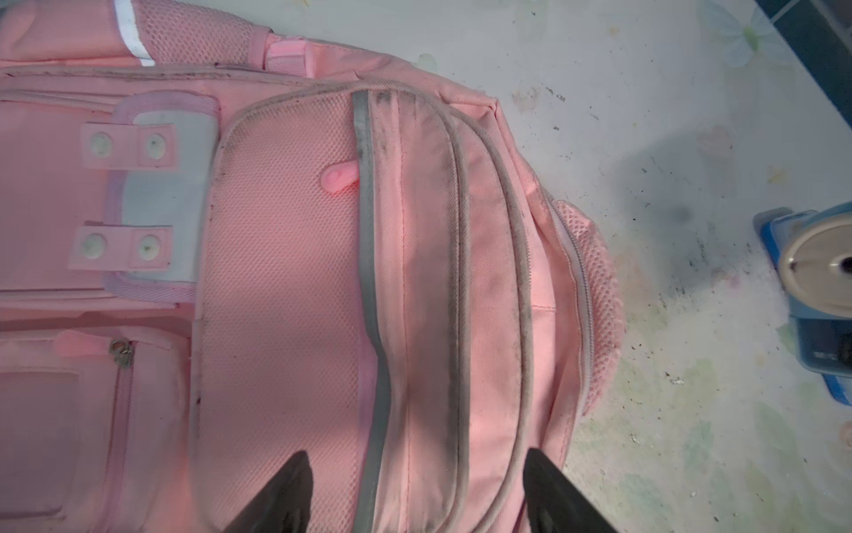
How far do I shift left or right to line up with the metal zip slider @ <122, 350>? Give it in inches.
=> 6.1 inches to the left
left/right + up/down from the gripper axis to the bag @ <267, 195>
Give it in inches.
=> 3.0 inches to the left, then 2.3 inches up
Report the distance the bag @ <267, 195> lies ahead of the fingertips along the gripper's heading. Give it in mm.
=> approximately 102 millimetres
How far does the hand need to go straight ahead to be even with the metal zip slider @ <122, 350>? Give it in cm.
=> approximately 7.0 centimetres
